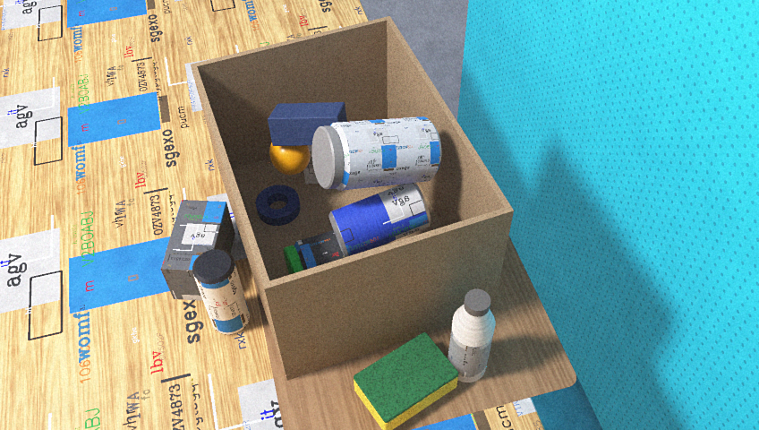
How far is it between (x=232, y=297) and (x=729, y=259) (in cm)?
71.0

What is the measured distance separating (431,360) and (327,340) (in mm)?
136

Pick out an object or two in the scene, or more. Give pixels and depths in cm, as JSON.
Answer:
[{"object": "box", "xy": [192, 240], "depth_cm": 101.0}, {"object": "block", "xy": [302, 121], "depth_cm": 101.1}]

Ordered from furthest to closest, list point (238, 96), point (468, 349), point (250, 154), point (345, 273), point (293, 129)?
point (250, 154) > point (238, 96) > point (293, 129) > point (468, 349) > point (345, 273)

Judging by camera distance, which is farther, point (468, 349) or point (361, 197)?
point (361, 197)

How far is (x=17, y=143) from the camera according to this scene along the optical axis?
4.069 feet

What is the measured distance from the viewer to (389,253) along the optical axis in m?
0.826

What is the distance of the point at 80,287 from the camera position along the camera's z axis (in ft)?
3.467

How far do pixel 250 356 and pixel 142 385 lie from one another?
0.468ft

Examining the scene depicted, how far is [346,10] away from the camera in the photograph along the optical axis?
146.2 cm

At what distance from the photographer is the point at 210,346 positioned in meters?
0.994

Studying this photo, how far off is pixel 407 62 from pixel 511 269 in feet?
1.097

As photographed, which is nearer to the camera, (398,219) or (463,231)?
(463,231)

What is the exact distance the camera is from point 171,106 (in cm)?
129.3

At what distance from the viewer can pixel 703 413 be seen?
1222 mm

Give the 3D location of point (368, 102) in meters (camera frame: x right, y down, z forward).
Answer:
(-0.018, -0.183, 1.193)

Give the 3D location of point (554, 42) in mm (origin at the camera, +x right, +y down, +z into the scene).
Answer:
(352, -347, 1472)

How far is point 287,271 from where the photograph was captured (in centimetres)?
106.5
